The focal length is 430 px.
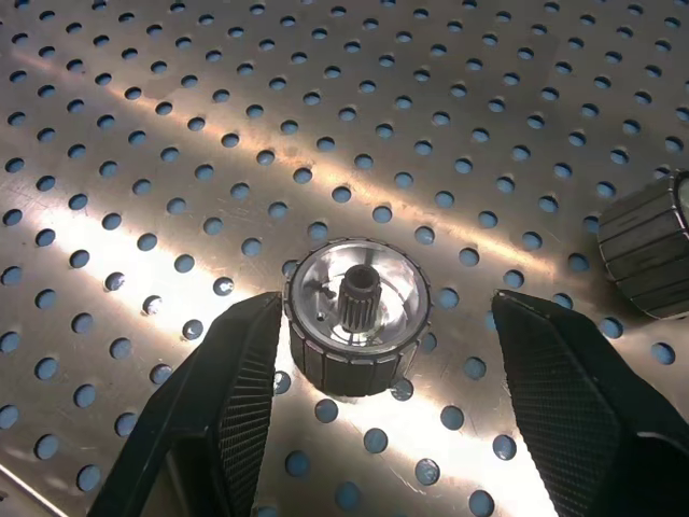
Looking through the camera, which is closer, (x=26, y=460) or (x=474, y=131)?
(x=26, y=460)

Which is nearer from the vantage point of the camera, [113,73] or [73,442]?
[73,442]

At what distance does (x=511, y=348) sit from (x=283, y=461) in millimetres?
79

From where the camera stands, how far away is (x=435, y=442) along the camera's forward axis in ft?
0.433

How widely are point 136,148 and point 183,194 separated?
0.109ft

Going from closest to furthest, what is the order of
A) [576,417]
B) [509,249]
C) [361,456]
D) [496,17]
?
[576,417]
[361,456]
[509,249]
[496,17]

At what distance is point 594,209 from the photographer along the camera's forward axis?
0.169 meters

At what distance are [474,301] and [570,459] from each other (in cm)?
8.6

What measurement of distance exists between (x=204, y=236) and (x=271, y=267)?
0.030m

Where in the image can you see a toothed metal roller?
[359, 315]

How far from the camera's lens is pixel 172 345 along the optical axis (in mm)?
146

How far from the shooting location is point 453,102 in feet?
0.624

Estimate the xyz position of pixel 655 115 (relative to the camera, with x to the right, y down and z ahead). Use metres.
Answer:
(0.146, -0.065, 0.190)

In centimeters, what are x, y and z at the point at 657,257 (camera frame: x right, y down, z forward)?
(10.4, 0.0, 13.4)

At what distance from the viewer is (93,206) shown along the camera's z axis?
0.550 ft

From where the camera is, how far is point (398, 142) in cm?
18.1

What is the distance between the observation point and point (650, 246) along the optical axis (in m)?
0.135

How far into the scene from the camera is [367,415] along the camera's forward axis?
0.135 m
